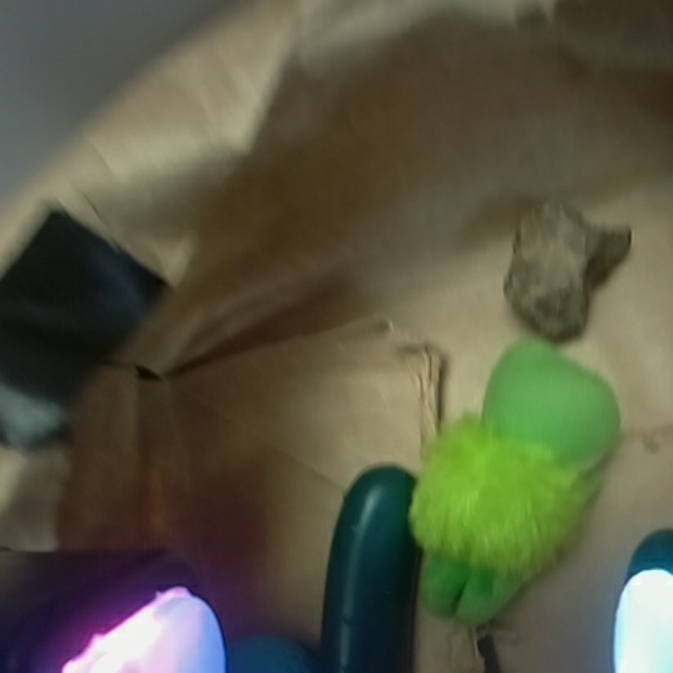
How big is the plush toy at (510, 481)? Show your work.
Physical span ≈ 7.6 cm
Edges: (421, 594), (594, 375)
Apparent span = √((594 - 421)² + (594 - 375)²) = 279 px
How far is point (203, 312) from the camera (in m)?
0.175
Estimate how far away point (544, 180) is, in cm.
16.6
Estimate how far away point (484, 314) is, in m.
0.175
